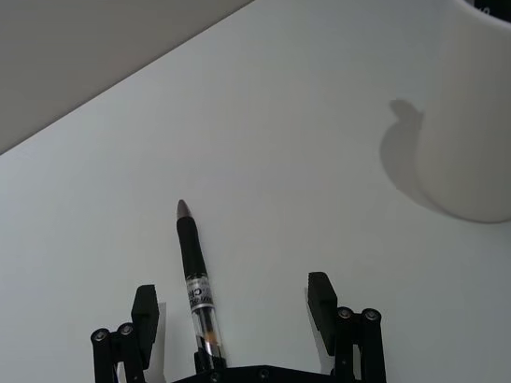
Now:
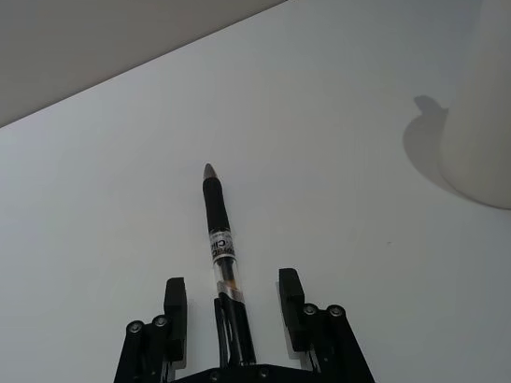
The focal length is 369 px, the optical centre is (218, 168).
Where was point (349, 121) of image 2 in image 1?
[325, 134]
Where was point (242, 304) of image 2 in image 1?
[222, 354]
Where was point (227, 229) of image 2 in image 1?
[203, 274]
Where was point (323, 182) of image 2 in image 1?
[300, 206]
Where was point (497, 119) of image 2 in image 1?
[467, 141]
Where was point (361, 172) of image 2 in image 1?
[339, 191]
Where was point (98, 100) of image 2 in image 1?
[68, 132]
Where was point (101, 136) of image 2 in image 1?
[73, 173]
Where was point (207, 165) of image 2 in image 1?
[180, 202]
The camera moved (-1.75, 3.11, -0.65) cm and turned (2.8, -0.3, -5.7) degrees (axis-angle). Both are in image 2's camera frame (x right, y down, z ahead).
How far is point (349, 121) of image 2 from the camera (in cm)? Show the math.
Match in image 1: (325, 134)
Lens distortion: small
With the camera's turn undone = (325, 134) rotated by (-2.8, 0.3, 5.7) degrees = (329, 163)
Parallax in y = 163 - 121 = 42 px
Pixels from centre = 163 - 168 = -5 px
Depth = (focal length × move down - pixels from centre × move ahead) / parallax = (369 × 3.11 - (-5) × (-0.65)) / 42 = (1147.59 - 3.25) / 42 = 1144.34 / 42 = 27.2 cm
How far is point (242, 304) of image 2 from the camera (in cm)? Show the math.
Match in image 1: (222, 354)
Lens distortion: small
With the camera's turn undone = (222, 354) rotated by (-2.8, 0.3, 5.7) degrees = (204, 377)
Parallax in y = 377 - 304 = 73 px
Pixels from centre = 377 - 168 = 209 px
Depth = (focal length × move down - pixels from centre × move ahead) / parallax = (369 × 3.11 - 209 × (-0.65)) / 73 = (1147.59 - (-135.85)) / 73 = 1283.44 / 73 = 17.6 cm
